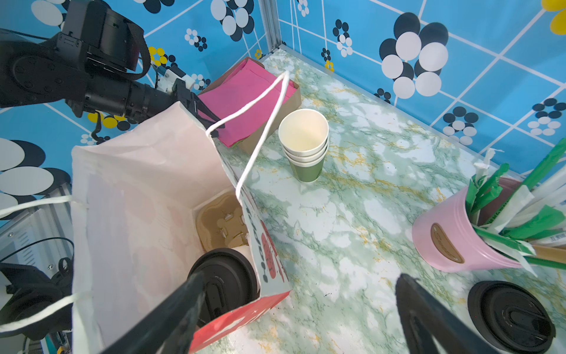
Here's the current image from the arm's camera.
In image terms, the vertical direction the pink cup at (449, 245) must move to reach the black lid at (511, 321) is down.
Decreasing the gripper's distance from the black lid at (511, 321) requires a lateral move to the right.
On the horizontal axis of the image, the pink cup at (449, 245) is positioned relative to the gripper on the right.
